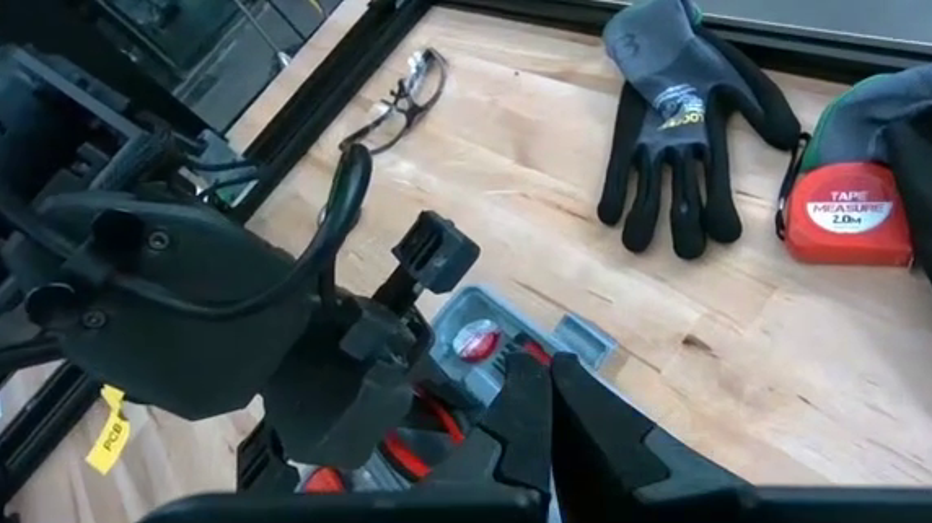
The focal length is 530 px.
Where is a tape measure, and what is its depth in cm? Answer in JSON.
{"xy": [839, 214], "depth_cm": 28.9}
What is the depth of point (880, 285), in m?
0.283
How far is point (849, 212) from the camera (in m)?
0.287
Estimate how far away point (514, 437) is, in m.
0.070
